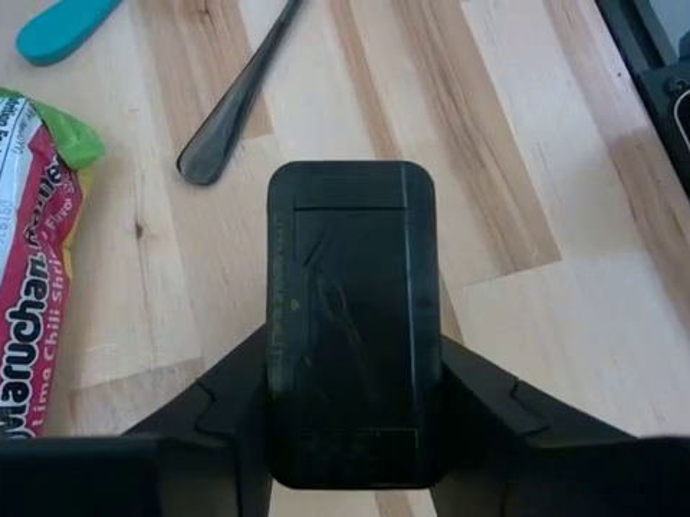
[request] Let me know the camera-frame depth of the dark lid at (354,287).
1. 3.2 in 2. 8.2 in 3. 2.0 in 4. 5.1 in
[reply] 1.
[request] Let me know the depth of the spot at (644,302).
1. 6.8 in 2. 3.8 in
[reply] 1.
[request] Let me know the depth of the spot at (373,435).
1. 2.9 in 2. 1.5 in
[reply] 1.
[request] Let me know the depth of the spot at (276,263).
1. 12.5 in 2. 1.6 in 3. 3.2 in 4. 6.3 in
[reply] 3.
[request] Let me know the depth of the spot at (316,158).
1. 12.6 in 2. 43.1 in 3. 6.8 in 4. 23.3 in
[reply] 3.
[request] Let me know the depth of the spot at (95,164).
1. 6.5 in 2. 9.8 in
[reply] 1.
